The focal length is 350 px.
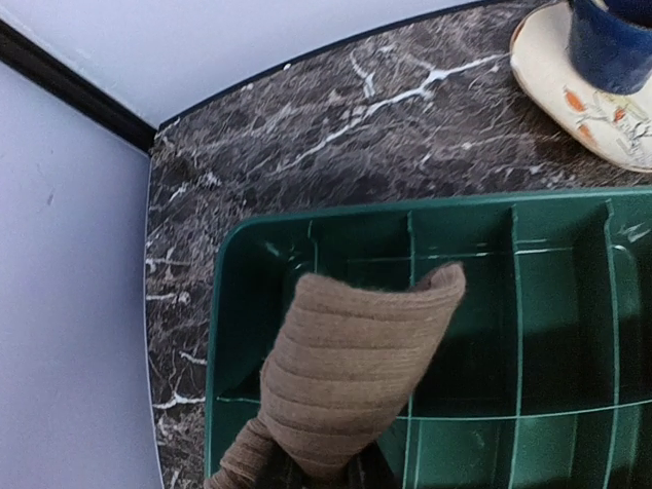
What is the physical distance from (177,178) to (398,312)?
388mm

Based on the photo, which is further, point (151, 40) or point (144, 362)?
point (144, 362)

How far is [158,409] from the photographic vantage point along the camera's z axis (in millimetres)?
312

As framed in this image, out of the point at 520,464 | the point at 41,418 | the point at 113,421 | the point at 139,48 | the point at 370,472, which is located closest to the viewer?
the point at 370,472

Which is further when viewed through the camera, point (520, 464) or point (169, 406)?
point (169, 406)

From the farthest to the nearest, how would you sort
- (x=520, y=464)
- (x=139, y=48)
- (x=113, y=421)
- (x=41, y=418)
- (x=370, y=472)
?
(x=139, y=48), (x=113, y=421), (x=41, y=418), (x=520, y=464), (x=370, y=472)

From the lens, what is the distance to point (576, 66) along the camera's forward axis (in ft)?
0.763

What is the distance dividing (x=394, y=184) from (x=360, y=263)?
0.239ft

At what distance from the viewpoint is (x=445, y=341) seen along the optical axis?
0.776ft

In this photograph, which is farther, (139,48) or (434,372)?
(139,48)

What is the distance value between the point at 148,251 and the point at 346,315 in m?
0.376

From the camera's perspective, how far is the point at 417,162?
0.286m

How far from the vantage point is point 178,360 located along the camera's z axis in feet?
1.047

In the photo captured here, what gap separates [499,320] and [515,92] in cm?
20.1

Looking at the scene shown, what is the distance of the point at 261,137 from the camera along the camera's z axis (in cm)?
35.7

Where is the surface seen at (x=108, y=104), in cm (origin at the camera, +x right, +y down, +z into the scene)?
(-28.8, -18.8, 38.3)

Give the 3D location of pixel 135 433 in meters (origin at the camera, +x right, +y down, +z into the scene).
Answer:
(-0.214, 0.214, 0.320)

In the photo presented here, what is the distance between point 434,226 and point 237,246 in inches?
5.03

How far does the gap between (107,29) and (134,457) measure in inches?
18.92

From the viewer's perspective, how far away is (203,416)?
293 mm

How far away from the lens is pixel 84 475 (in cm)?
24.8

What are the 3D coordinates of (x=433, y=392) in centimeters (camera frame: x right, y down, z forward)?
(7.7, 10.6, 22.9)

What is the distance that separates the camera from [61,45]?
28.4cm
